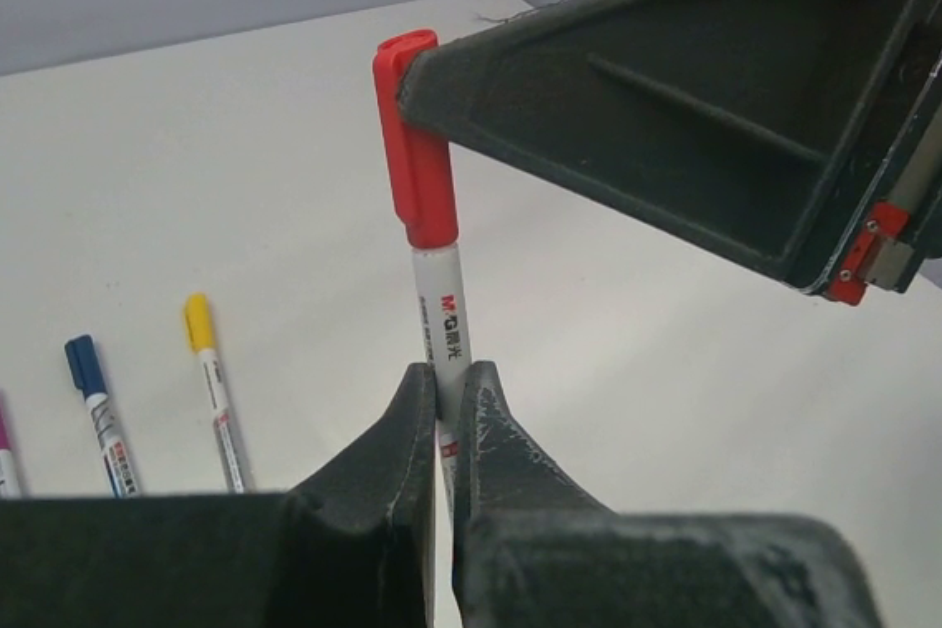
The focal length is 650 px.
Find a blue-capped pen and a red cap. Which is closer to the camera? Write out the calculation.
Blue-capped pen: at (83, 365), depth ≈ 34.0 cm
Red cap: at (419, 154), depth ≈ 12.2 cm
Comparison: 12.2 < 34.0
Closer to the camera: red cap
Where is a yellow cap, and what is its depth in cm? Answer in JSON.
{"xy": [197, 318], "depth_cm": 37.6}
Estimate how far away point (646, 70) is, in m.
0.122
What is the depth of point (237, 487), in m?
0.320
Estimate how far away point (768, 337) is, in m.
0.486
